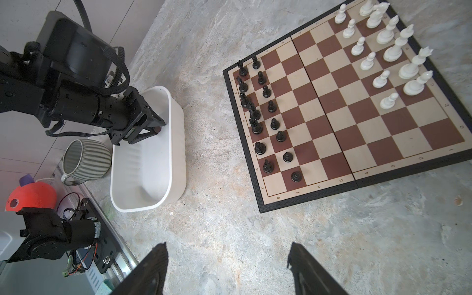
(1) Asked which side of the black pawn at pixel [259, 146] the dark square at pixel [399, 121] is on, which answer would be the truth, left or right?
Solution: right
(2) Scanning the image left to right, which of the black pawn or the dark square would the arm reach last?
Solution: the dark square
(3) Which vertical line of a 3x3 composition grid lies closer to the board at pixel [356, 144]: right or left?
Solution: right
